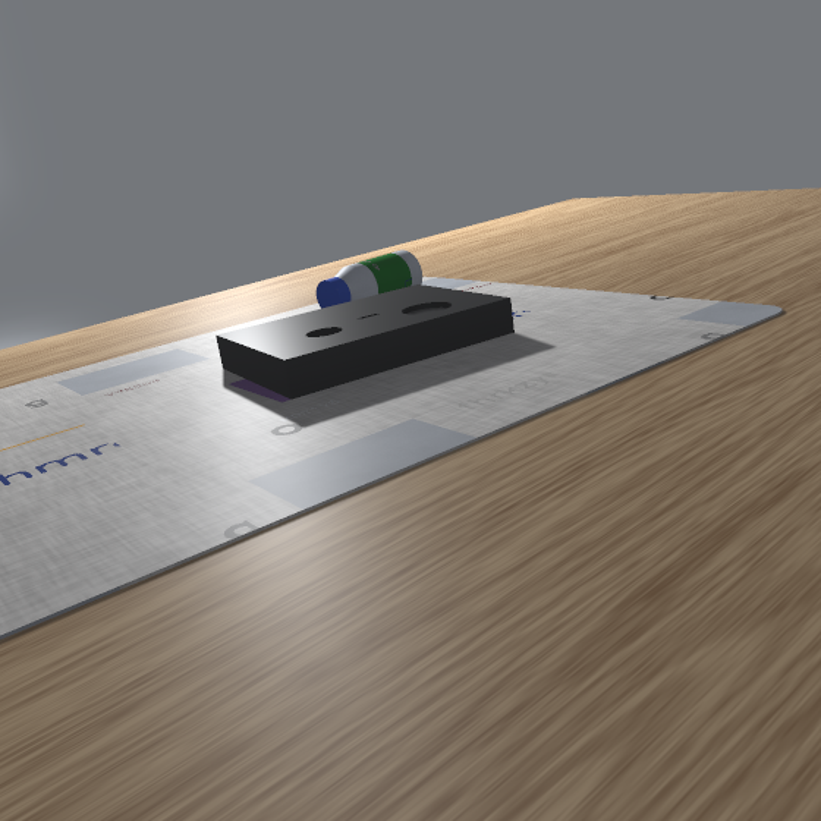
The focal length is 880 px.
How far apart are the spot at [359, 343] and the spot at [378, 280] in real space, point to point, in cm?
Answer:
21.0 cm
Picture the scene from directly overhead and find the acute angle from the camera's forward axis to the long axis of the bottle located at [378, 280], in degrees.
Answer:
45 degrees
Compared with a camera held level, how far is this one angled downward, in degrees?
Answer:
18 degrees
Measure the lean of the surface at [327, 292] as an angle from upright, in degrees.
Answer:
1 degree
